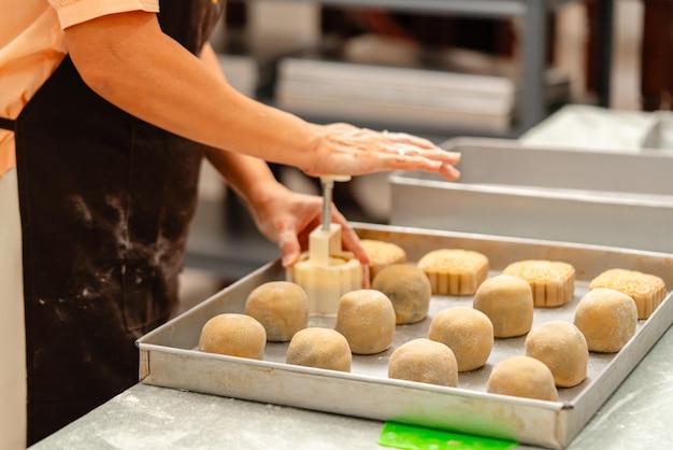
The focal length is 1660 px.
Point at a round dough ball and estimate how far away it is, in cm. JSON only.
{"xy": [424, 363], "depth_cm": 163.0}
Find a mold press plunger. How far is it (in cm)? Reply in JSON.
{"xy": [327, 261], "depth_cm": 191.5}
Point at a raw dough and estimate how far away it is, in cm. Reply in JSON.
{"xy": [634, 287], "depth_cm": 185.0}
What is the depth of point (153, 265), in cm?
201.1
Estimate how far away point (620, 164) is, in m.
2.352
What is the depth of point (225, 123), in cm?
179.6
